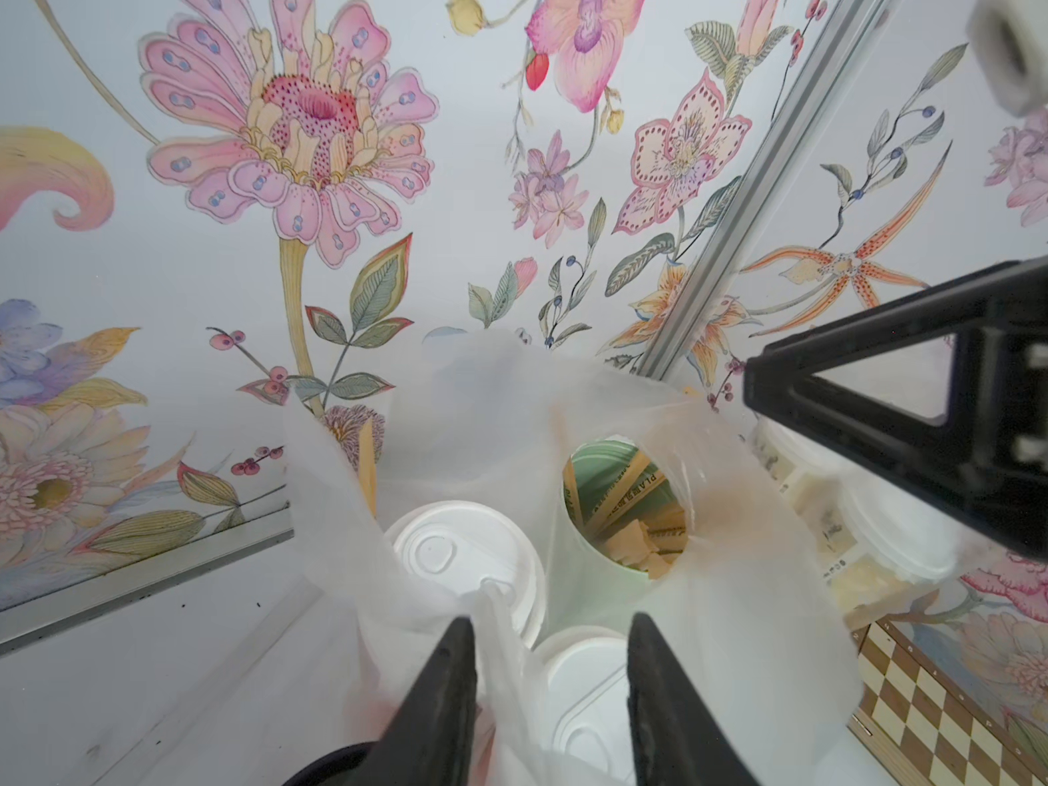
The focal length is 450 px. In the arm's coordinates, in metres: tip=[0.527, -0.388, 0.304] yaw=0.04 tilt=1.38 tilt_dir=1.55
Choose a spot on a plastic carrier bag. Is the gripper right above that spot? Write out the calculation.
Plastic carrier bag: at (331, 659)
Going straight down, the gripper lands: below the picture
Offset right in the picture ≈ -0.074 m
Offset up in the picture ≈ 0.097 m
Picture right, in the arm's axes = (cos(yaw), sin(yaw)) = (cos(0.04), sin(0.04)) = (0.999, 0.040)
Picture up, in the arm's axes = (-sin(yaw), cos(yaw)) = (-0.040, 0.999)
Move = offset right × picture right + offset up × picture up = -0.074 × (0.999, 0.040) + 0.097 × (-0.040, 0.999) = (-0.078, 0.094) m
New position = tip + move = (0.527, -0.388) + (-0.078, 0.094) = (0.449, -0.294) m
Length of the move = √((-0.078)² + 0.094²) = 0.122 m
Lined up (within 0.02 m)? 0.122 ≥ 0.02, so no
